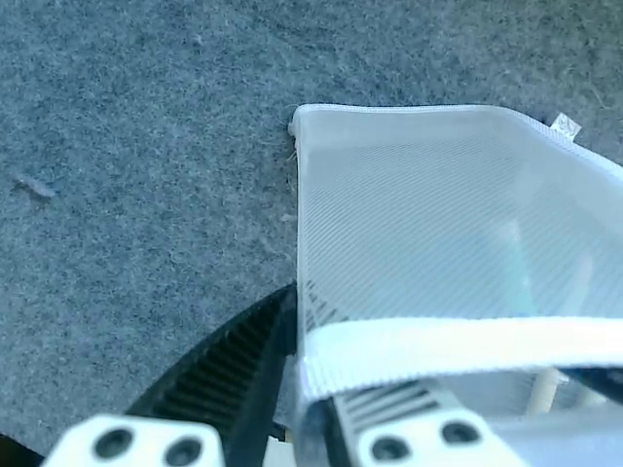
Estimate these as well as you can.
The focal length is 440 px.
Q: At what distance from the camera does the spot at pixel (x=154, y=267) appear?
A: From where the picture was taken, the spot at pixel (x=154, y=267) is about 288 mm away.
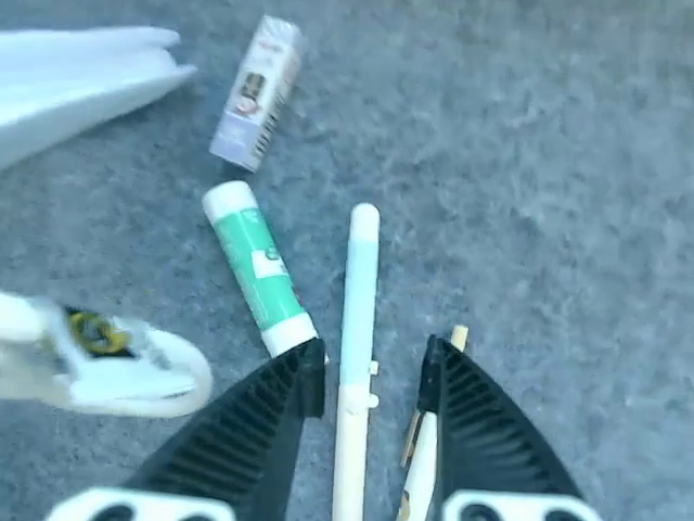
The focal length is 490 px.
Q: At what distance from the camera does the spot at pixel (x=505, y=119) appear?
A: From where the picture was taken, the spot at pixel (x=505, y=119) is about 196 mm away.
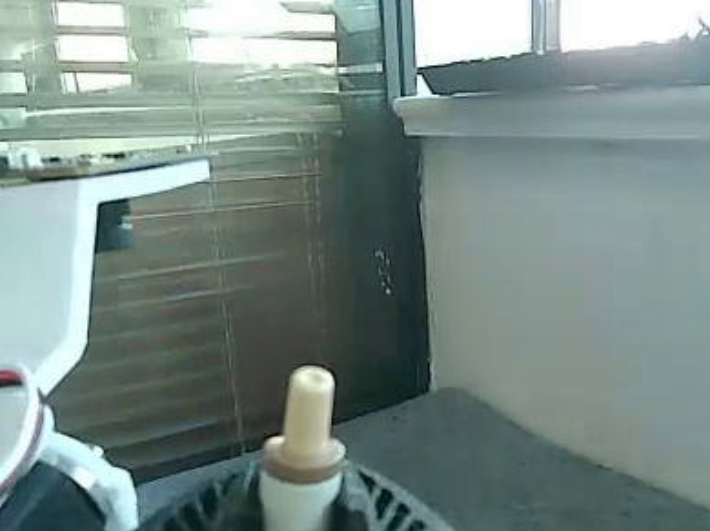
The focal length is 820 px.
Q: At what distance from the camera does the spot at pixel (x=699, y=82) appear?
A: From where the picture was taken, the spot at pixel (x=699, y=82) is about 486 mm away.
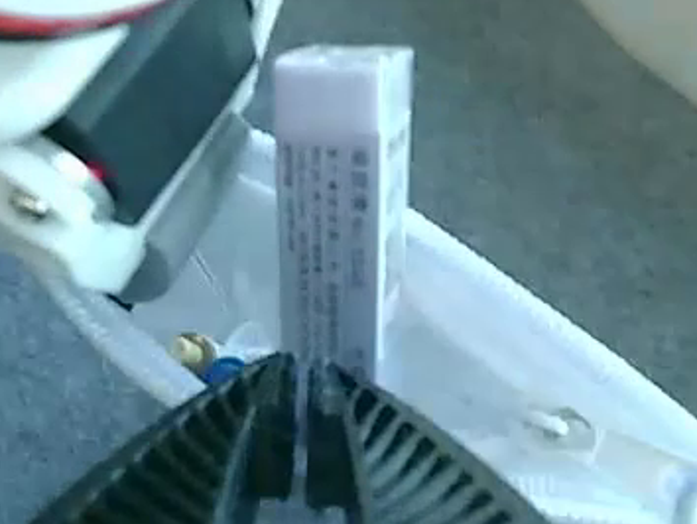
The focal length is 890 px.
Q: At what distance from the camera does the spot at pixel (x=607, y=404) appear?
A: From where the picture was taken, the spot at pixel (x=607, y=404) is about 146 mm away.
